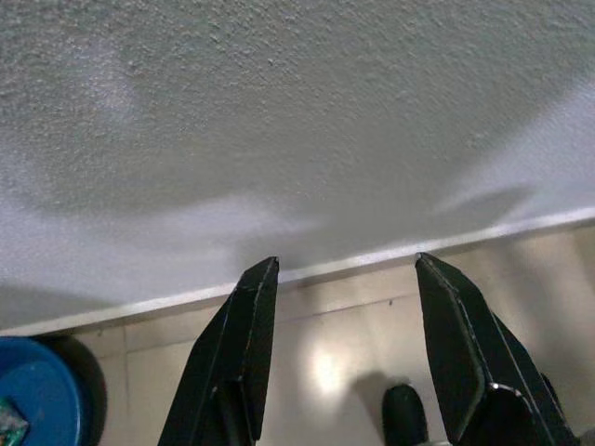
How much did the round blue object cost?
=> I can't tell its price from the photo.
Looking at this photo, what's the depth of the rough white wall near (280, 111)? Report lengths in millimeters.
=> around 185 millimeters
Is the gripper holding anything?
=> No, nothing between its fingers.
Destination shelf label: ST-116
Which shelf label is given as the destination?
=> The destination shelf label is ST-116.
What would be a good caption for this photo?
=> Two black gripper fingers in front of a rough pale surface, with a shiny tiled floor beyond.
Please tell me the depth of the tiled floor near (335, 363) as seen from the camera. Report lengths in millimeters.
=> around 661 millimeters
